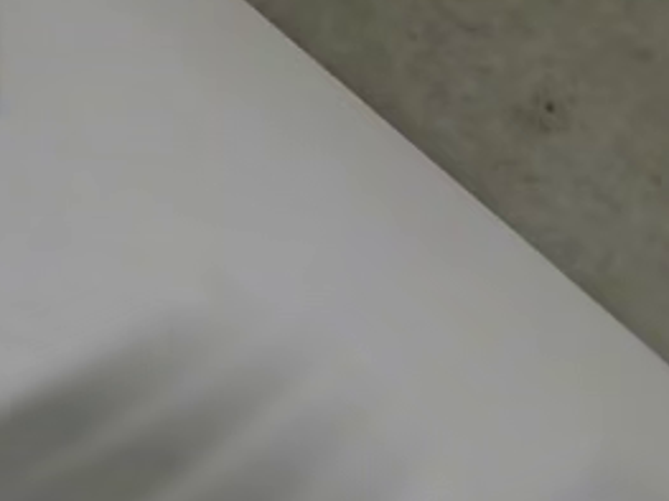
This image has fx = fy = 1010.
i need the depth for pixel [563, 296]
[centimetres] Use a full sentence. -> The distance between the lens and pixel [563, 296] is 62.2 cm.
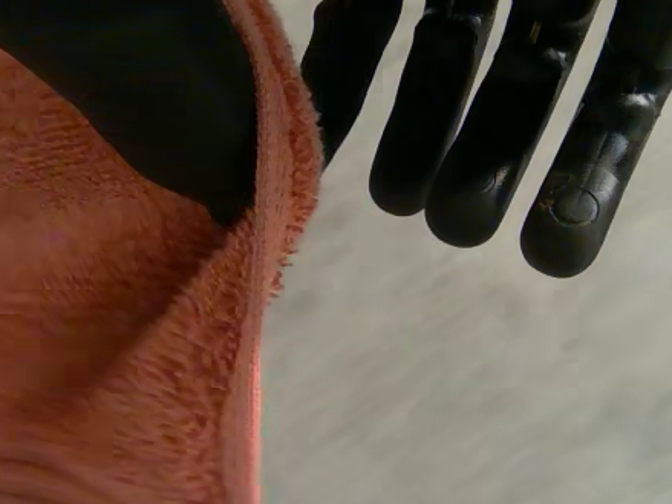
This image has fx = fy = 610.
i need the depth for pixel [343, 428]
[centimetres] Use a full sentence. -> The distance between the lens and pixel [343, 428] is 55.5 cm.
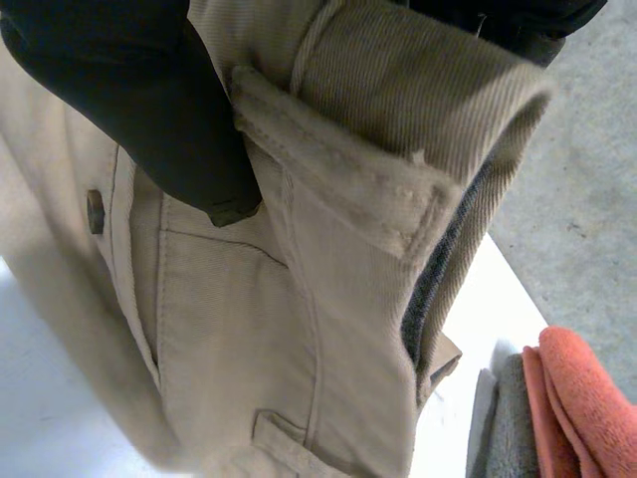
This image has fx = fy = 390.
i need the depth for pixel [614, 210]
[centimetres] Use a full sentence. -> The distance between the lens and pixel [614, 210] is 53.2 cm.
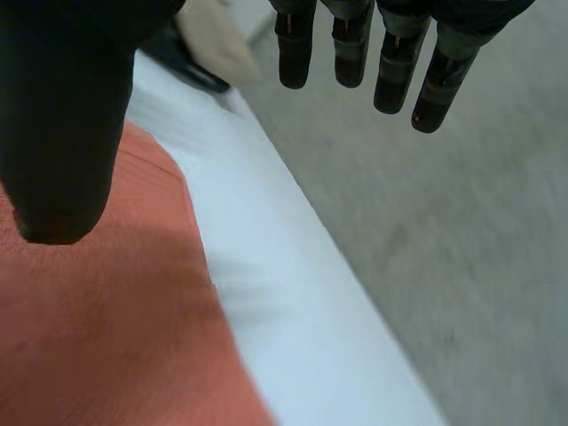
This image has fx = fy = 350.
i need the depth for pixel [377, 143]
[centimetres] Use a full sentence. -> The distance between the lens and pixel [377, 143] is 66.0 cm.
